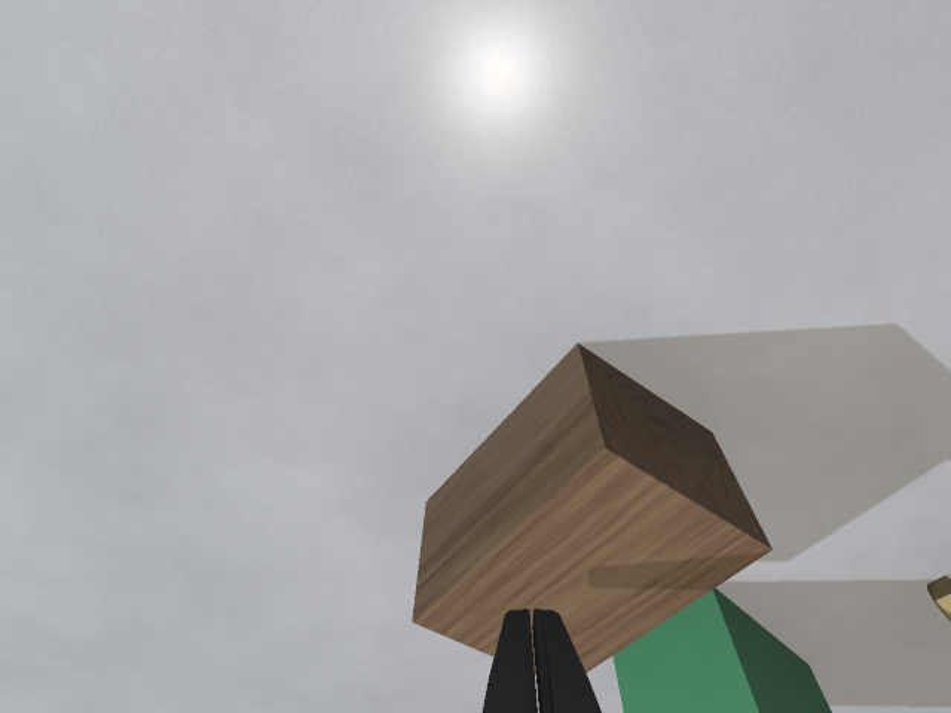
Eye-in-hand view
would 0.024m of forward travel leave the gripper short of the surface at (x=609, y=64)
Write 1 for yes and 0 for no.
1
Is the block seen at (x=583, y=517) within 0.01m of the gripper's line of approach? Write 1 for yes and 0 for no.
0
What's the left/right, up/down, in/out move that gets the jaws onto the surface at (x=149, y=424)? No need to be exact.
Left by 0.10m; up by 0.01m; forward by 0.05m.
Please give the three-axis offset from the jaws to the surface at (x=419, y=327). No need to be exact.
Left by 0.02m; up by 0.04m; forward by 0.05m.
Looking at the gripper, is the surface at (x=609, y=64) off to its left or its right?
Right.
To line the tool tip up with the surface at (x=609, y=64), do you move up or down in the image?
Up.
